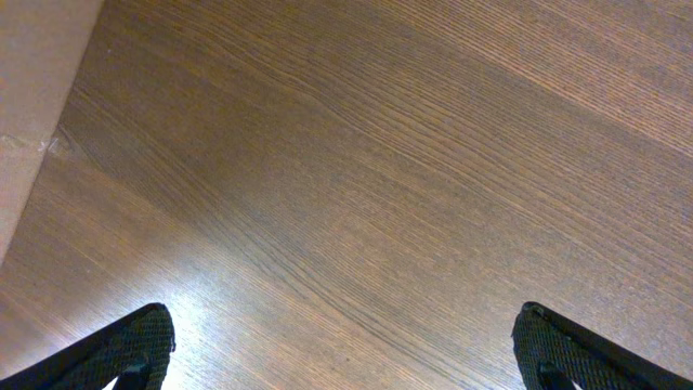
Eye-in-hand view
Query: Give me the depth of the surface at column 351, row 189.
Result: 33.6 cm.
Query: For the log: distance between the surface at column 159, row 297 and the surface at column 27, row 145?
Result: 23.0 cm.
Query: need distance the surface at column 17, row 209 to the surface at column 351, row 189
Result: 40.9 cm.
